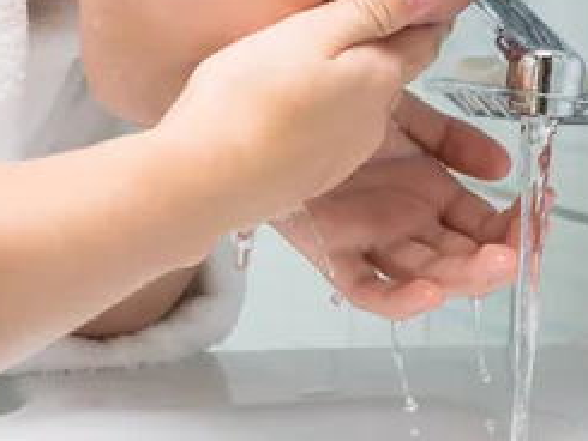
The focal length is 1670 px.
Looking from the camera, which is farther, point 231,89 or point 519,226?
point 519,226

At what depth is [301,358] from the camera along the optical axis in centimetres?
105

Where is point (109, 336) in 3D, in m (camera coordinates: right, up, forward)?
(-0.11, -0.07, 1.02)

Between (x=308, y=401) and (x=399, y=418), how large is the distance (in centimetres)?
5

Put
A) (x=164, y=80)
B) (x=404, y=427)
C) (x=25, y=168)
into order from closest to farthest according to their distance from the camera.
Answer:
(x=25, y=168) → (x=164, y=80) → (x=404, y=427)

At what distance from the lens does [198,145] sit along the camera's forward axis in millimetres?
676

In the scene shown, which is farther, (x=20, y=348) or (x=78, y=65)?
(x=78, y=65)

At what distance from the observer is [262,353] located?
106cm

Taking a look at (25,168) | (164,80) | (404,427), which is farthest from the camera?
(404,427)

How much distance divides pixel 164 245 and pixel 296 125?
0.08 metres

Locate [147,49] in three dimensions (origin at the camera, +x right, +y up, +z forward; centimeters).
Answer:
(-7, 8, 77)

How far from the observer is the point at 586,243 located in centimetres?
111

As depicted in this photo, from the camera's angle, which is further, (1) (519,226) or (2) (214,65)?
(1) (519,226)

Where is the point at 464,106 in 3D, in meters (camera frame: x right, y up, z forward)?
(0.09, 0.06, 0.88)

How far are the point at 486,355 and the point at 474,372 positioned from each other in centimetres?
4

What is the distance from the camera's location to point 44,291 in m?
0.65

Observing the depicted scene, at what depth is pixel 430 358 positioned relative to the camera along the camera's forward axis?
1049 millimetres

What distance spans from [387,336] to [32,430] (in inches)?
20.5

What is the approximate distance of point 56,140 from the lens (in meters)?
1.01

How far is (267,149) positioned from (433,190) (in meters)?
0.27

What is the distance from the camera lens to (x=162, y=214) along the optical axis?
67 centimetres

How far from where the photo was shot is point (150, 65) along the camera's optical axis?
2.56 feet

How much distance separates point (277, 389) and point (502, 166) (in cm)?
18
